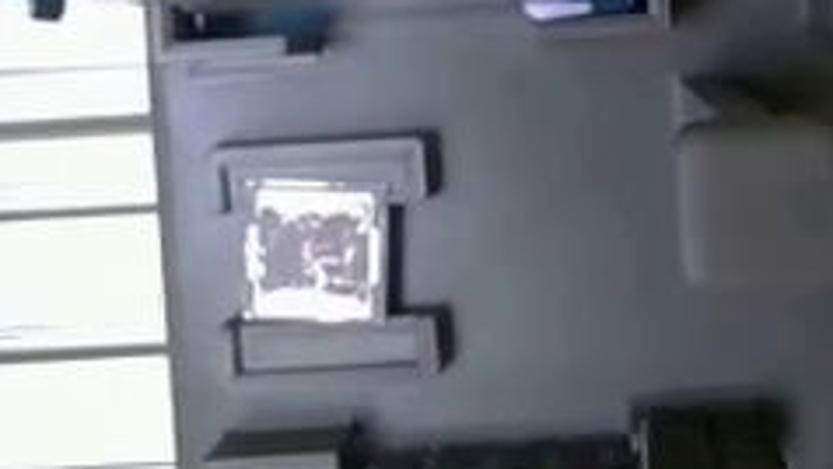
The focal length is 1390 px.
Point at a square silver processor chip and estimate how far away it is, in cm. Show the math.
Pixel: (316, 257)
Edge pixels: (243, 250), (386, 250)
Size in pixels = 386 - 243 = 143 px
True size ≈ 3.7 cm
Distance from the camera = focal length * true size / size in pixels = 1390 * 3.7 / 143 = 36.0 cm
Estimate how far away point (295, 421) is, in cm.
37.0
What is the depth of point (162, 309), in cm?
37.7
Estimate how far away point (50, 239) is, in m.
0.378
